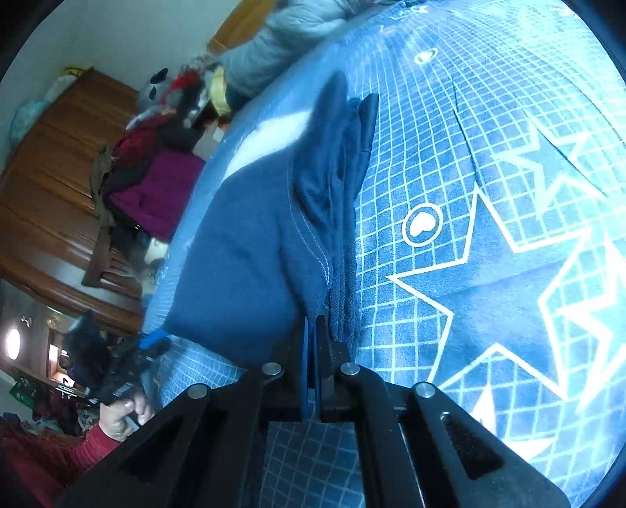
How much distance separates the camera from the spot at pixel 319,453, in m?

0.103 metres or so.

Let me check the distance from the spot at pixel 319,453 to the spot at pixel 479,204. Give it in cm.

Straight line: 15.5 centimetres.

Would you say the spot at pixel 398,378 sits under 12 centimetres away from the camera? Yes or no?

yes

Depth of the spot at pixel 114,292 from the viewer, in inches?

Somewhere near 49.8 inches.

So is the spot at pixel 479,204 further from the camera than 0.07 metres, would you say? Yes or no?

yes

